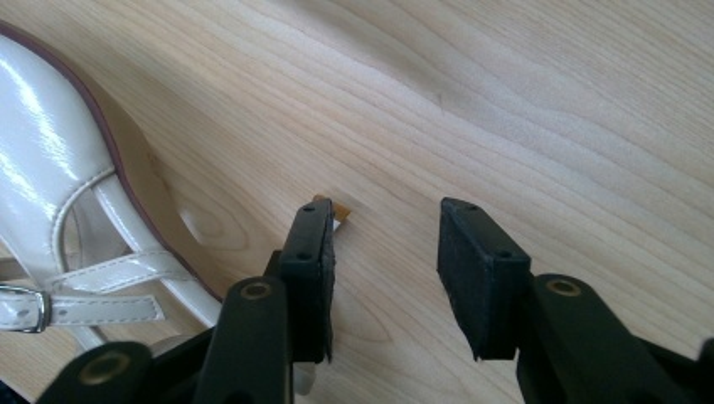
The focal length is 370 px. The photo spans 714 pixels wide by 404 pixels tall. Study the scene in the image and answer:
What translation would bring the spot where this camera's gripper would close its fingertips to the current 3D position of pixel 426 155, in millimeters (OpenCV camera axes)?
(23, -27, 51)

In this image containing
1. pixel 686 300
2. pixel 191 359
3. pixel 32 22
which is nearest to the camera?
pixel 191 359

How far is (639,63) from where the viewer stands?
15.9 centimetres

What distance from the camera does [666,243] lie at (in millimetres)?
155

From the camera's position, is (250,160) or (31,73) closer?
(31,73)

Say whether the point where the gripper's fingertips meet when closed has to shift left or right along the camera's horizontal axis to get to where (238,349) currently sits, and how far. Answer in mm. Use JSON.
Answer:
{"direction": "left", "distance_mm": 27}

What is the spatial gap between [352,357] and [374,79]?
0.412ft

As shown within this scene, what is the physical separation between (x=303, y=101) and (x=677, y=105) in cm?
16.3

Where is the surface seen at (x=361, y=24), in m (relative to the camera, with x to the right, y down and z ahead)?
(0.002, -0.082, 0.168)

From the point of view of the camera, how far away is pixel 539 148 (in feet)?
0.526

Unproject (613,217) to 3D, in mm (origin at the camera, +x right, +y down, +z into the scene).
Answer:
(111, 7, 157)

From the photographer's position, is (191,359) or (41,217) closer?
(191,359)

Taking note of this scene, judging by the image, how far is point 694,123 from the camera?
15.6cm

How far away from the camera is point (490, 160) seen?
0.162 meters

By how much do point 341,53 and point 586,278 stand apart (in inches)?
5.82

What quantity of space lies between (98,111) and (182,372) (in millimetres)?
92

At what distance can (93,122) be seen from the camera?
112mm

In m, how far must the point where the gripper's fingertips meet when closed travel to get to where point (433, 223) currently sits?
0.056

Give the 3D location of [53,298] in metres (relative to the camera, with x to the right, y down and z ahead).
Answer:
(-0.084, 0.027, 0.101)

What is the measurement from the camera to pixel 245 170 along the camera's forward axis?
0.170 m

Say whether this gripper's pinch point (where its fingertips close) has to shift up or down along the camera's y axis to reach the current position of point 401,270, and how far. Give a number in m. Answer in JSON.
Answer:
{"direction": "down", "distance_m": 0.024}

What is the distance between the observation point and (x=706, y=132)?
155mm

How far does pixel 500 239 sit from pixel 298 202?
106 millimetres

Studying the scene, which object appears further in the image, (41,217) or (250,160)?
(250,160)

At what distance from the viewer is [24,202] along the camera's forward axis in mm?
104

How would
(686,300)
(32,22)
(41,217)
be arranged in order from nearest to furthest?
(41,217), (686,300), (32,22)

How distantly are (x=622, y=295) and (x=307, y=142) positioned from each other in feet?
0.501
